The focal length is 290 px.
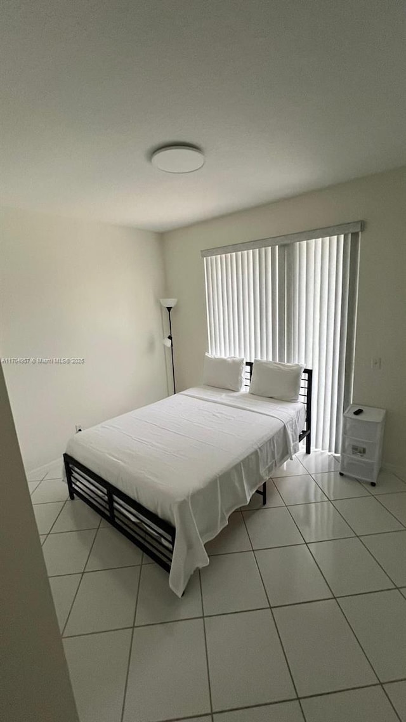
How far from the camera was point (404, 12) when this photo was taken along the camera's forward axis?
0.98m

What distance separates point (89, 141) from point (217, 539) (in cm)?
266

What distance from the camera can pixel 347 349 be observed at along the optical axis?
2.78m

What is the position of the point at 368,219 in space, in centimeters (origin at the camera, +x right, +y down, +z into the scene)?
(143, -122, 250)

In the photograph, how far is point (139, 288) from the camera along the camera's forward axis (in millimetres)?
3812

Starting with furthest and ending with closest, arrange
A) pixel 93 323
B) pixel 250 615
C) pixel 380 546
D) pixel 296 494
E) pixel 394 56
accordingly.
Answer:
pixel 93 323 → pixel 296 494 → pixel 380 546 → pixel 250 615 → pixel 394 56

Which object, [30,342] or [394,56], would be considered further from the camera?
[30,342]

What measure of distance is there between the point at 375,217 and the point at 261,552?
9.09 ft

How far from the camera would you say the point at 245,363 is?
3.49 meters

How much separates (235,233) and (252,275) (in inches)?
20.2

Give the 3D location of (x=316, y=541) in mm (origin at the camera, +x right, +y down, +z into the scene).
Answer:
(780, 1237, 1983)

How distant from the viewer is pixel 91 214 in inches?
118

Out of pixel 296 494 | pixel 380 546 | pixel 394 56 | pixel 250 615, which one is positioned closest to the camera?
pixel 394 56

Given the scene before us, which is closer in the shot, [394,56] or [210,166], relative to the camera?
[394,56]

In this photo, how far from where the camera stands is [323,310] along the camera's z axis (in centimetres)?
287

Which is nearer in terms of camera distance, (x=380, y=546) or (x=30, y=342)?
(x=380, y=546)

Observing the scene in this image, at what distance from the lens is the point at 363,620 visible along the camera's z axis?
58.8 inches

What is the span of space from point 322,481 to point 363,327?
1451 millimetres

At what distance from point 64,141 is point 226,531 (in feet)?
8.90

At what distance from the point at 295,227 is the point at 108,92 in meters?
2.10

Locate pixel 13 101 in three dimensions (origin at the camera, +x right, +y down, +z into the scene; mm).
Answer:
(-855, -1173, 1307)

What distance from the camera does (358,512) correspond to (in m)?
2.22

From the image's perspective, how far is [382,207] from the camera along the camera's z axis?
2420mm
